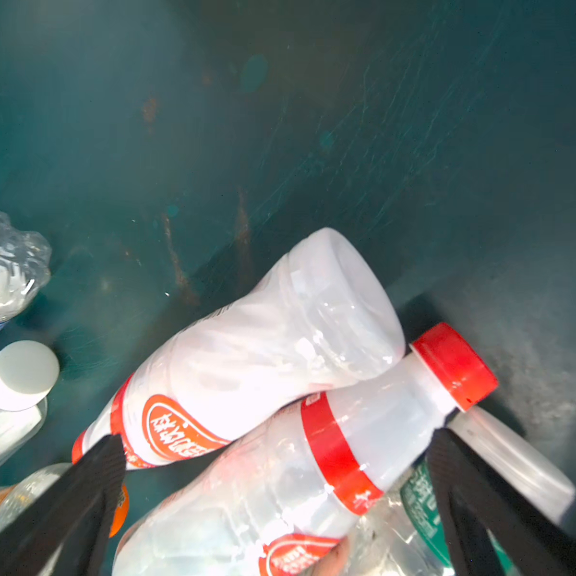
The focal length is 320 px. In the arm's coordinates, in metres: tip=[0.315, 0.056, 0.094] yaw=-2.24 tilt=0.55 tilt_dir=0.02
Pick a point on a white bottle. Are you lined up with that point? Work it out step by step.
White bottle: pixel (283, 493)
Where the gripper would land: (294, 396)
Gap right in the image ~ -0.006 m
Gap up in the image ~ -0.042 m
Image right, in the arm's axes = (cos(yaw), sin(yaw)) = (cos(-2.24), sin(-2.24)) = (-0.620, -0.784)
Image up, in the arm's axes = (-sin(yaw), cos(yaw)) = (0.784, -0.620)
Move = gap right * image right + gap up * image up = -0.006 * (-0.620, -0.784) + (-0.042) * (0.784, -0.620) = (-0.029, 0.031) m
Goal = tip + move = (0.315, 0.056) + (-0.029, 0.031) = (0.286, 0.087) m
Length of the move = sqrt((-0.029)**2 + 0.031**2) = 0.042 m
Lined up (within 0.02 m)? 0.042 >= 0.02, so no
